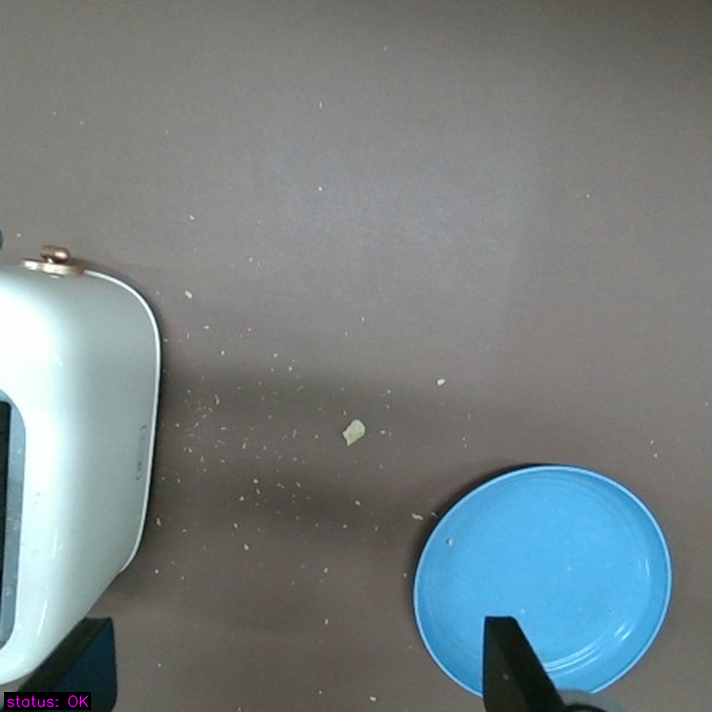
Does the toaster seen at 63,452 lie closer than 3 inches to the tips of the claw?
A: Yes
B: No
B
